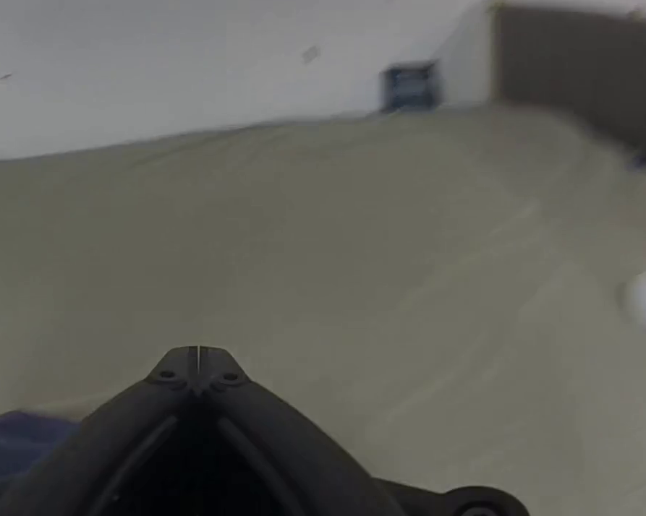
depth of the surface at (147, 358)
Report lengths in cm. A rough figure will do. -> 40 cm from the camera.
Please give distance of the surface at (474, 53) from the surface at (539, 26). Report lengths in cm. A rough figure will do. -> Roughly 33 cm in a straight line.
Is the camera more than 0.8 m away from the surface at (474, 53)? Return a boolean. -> true
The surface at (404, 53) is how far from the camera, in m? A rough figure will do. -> Maybe 1.14 m.
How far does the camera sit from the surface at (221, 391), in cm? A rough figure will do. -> It's about 9 cm away.
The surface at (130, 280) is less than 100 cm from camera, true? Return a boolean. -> true
